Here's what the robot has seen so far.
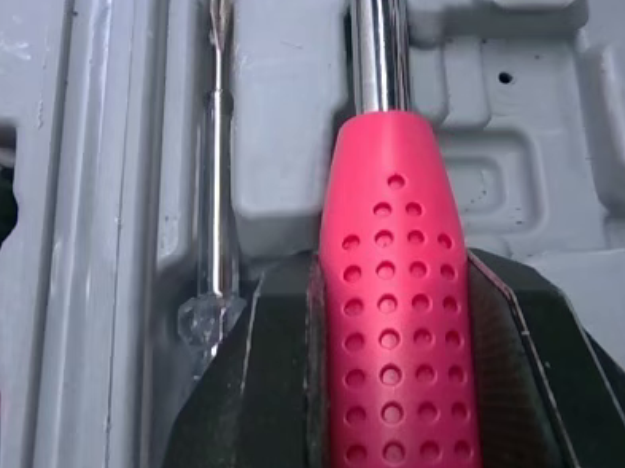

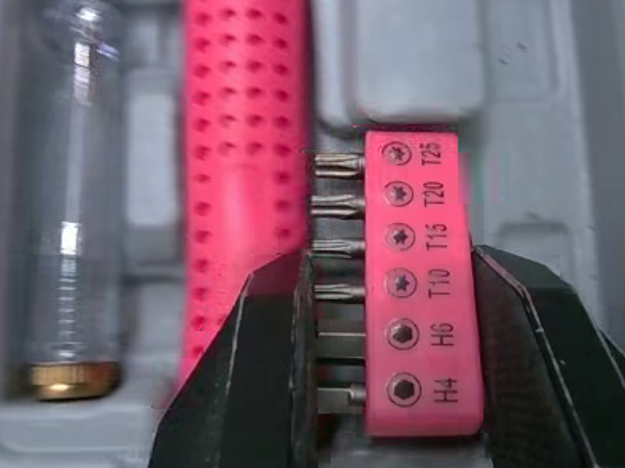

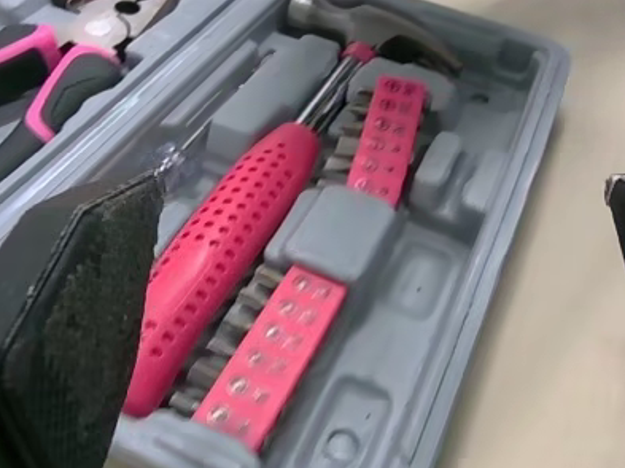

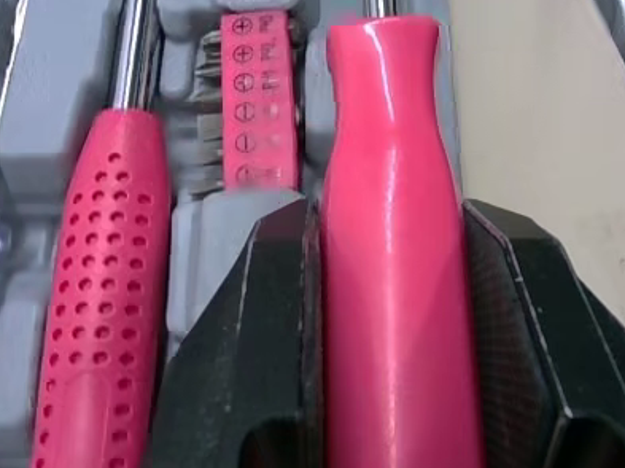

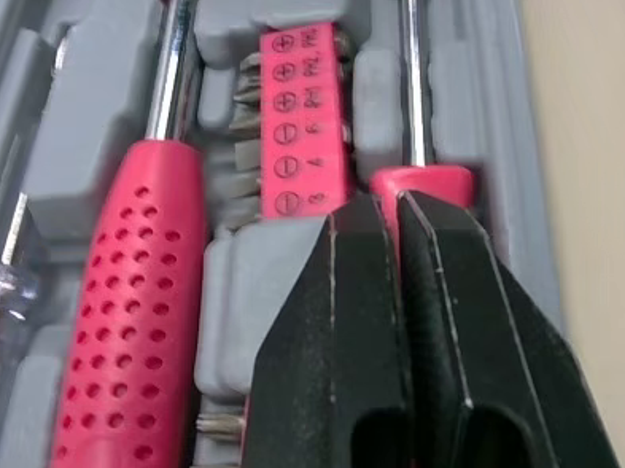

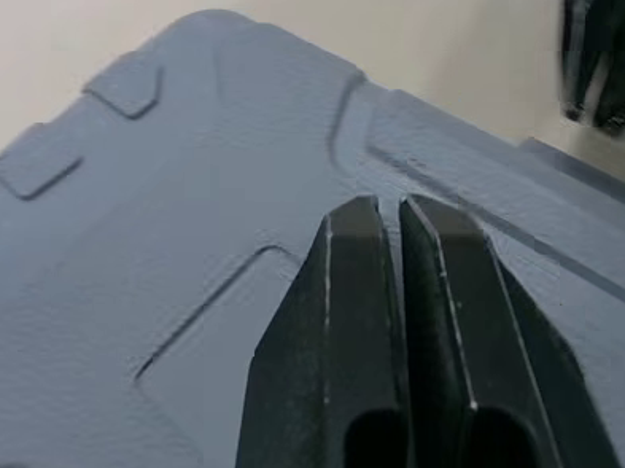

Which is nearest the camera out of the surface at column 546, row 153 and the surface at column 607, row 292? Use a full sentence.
Between the surface at column 607, row 292 and the surface at column 546, row 153, the nearer to the camera turns out to be the surface at column 607, row 292.
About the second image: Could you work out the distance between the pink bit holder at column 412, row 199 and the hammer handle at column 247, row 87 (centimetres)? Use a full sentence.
Going straight from the pink bit holder at column 412, row 199 to the hammer handle at column 247, row 87 covers 3.1 centimetres.
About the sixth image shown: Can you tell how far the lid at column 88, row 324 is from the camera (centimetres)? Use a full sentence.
The z-distance from the camera to the lid at column 88, row 324 is 10.7 centimetres.
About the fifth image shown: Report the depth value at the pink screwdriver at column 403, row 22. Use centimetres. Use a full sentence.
The camera's distance to the pink screwdriver at column 403, row 22 comes out to 13.6 centimetres.
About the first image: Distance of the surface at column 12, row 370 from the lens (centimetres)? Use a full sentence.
The surface at column 12, row 370 appears at a camera distance of 9.9 centimetres.
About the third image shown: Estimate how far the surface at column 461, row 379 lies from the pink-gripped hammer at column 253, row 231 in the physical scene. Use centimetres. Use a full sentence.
distance from the pink-gripped hammer at column 253, row 231 to the surface at column 461, row 379 is roughly 6.4 centimetres
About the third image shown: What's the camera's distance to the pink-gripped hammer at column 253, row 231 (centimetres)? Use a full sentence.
The pink-gripped hammer at column 253, row 231 lies at roughly 16.2 centimetres from the camera.
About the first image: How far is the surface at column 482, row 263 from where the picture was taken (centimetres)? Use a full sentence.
The surface at column 482, row 263 is at a depth of 8.7 centimetres.
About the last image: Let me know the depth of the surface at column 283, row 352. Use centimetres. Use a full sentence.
The z-distance from the camera to the surface at column 283, row 352 is 6.5 centimetres.
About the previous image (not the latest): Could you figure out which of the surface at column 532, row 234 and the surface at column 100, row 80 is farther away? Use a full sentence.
Measured from the camera, the farther of the surface at column 532, row 234 and the surface at column 100, row 80 is the surface at column 100, row 80.
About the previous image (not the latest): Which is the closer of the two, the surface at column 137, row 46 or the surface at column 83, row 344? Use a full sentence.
Comparing how far the surface at column 137, row 46 and the surface at column 83, row 344 are from the camera, the nearer is the surface at column 83, row 344.
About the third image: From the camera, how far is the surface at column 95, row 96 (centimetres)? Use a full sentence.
The estimated depth of the surface at column 95, row 96 from the camera is 20.2 centimetres.
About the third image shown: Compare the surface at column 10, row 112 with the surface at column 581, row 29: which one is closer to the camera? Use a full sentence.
Checking the surface at column 10, row 112 against the surface at column 581, row 29, the one with less depth is the surface at column 10, row 112.
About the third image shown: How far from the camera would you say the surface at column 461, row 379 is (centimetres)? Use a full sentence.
Measured from the camera, the surface at column 461, row 379 is 13.8 centimetres away.
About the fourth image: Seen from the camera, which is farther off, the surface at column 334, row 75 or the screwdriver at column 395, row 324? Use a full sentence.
Between the screwdriver at column 395, row 324 and the surface at column 334, row 75, the one that lies farther from the camera is the surface at column 334, row 75.
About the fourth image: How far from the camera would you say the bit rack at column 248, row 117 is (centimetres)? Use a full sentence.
The depth of the bit rack at column 248, row 117 is 13.3 centimetres.
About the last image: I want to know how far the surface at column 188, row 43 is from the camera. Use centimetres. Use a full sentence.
The distance from the camera to the surface at column 188, row 43 is 13.1 centimetres.
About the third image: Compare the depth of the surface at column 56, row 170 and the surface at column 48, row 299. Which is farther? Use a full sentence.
Of the surface at column 56, row 170 and the surface at column 48, row 299, the one with the larger depth is the surface at column 56, row 170.
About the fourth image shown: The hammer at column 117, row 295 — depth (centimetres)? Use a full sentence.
In camera coordinates, the hammer at column 117, row 295 has a depth of 11.6 centimetres.
